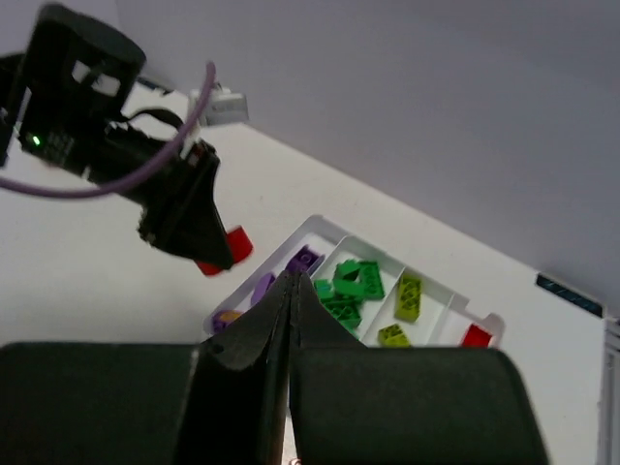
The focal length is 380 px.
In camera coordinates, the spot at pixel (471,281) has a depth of 62cm.
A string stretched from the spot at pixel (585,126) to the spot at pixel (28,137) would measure 63cm.
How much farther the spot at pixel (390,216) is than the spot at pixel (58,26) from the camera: 45cm.
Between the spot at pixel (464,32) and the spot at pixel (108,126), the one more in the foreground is the spot at pixel (108,126).
